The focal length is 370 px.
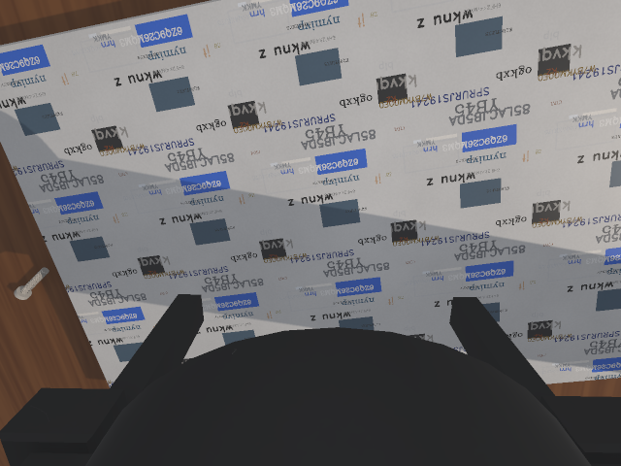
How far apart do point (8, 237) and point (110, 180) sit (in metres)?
0.09

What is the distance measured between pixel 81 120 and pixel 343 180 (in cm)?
10.7

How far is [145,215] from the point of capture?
0.529 feet

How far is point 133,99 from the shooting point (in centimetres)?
14.4

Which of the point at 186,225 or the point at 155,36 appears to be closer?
the point at 155,36

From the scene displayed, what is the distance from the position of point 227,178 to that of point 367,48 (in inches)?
2.86

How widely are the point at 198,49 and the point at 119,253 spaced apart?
9.5 cm

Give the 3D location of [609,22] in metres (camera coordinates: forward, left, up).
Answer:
(0.127, -0.102, 0.072)

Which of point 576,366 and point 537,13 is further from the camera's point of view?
point 576,366

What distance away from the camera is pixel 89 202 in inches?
6.32

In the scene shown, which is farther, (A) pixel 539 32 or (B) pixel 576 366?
(B) pixel 576 366

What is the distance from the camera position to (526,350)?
0.17 m

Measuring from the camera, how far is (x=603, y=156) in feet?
0.47

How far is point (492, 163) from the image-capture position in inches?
5.74

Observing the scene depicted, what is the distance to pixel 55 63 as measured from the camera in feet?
0.46

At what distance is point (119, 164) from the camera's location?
6.06 inches

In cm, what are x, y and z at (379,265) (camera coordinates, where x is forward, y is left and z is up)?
(16.4, -3.0, -1.4)
